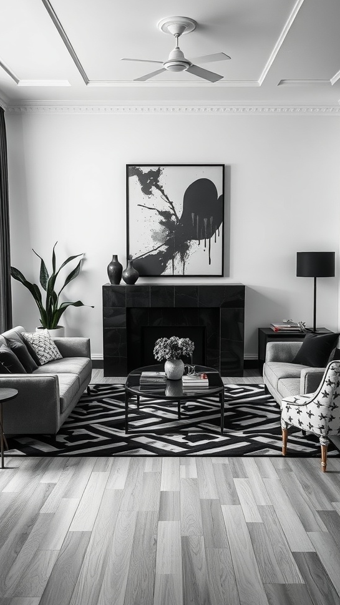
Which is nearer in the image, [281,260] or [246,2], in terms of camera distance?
[246,2]

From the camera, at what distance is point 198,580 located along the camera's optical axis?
213cm

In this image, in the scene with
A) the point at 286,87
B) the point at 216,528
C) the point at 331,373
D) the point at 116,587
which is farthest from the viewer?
the point at 286,87

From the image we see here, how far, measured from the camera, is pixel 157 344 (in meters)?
4.09

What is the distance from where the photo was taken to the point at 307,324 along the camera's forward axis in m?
6.07

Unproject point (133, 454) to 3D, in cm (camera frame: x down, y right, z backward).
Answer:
(106, -25, -350)

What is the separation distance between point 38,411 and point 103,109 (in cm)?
375

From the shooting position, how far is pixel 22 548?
238 centimetres

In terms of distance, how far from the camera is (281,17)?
12.1ft

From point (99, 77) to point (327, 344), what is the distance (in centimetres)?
341

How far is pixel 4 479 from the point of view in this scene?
3.13m

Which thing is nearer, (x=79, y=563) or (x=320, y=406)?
(x=79, y=563)

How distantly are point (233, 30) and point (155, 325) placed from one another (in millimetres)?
3106

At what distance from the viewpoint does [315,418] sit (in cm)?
318

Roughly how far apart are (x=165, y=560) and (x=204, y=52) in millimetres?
4008

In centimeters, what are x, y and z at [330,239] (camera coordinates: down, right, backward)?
(-75, 191, -600)

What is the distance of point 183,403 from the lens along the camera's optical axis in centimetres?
479

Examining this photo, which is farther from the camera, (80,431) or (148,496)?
(80,431)

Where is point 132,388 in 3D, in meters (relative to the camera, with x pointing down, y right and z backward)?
(0.67, -0.29, -3.92)

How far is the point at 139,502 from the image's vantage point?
2834 millimetres

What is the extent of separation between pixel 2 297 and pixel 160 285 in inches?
68.3

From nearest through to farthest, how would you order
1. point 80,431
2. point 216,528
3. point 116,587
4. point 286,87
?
point 116,587
point 216,528
point 80,431
point 286,87

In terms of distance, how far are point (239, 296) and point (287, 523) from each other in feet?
10.7
